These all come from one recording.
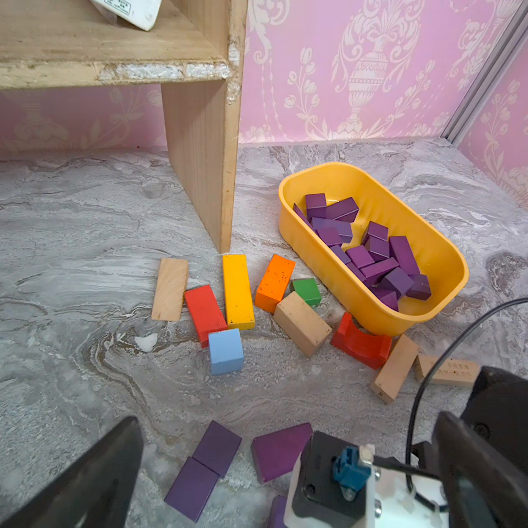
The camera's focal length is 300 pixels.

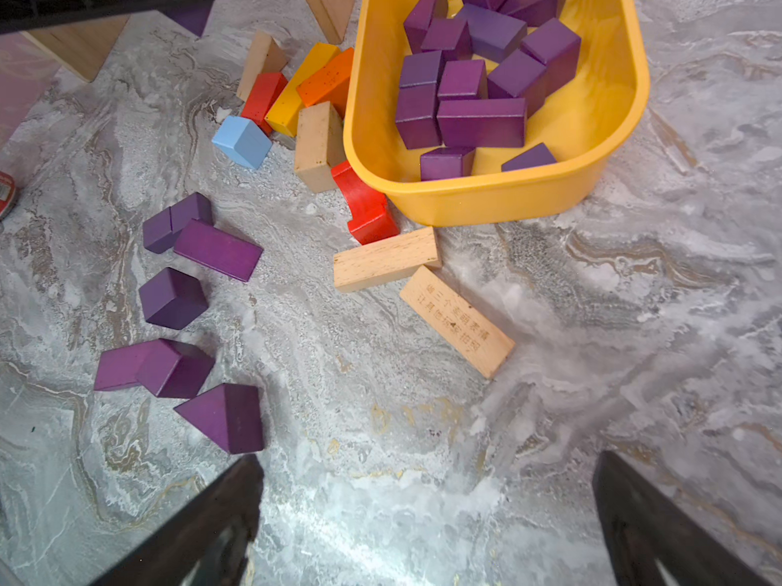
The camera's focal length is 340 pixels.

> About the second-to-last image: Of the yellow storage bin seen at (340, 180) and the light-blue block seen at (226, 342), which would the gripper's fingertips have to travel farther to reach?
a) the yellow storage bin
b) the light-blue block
a) the yellow storage bin
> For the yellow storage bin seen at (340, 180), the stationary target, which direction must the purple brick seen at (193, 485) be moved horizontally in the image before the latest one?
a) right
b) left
a) right
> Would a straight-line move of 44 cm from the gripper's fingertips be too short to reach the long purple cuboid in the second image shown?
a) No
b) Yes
a) No
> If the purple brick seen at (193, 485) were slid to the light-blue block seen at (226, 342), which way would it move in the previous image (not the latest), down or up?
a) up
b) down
a) up
